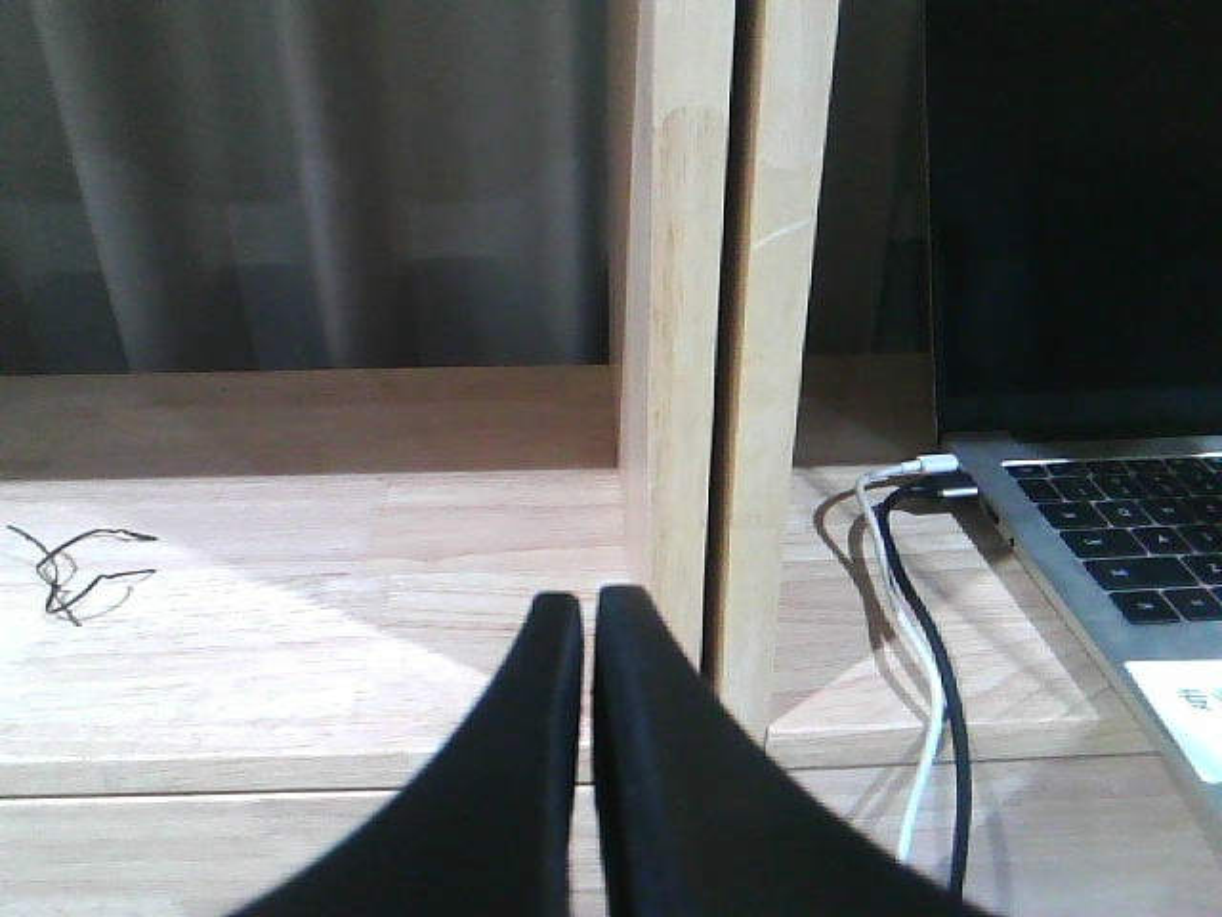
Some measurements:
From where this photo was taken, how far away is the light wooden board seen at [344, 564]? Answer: 0.394 m
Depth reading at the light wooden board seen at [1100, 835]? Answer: 0.333 m
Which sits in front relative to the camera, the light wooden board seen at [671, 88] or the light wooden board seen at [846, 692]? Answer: The light wooden board seen at [671, 88]
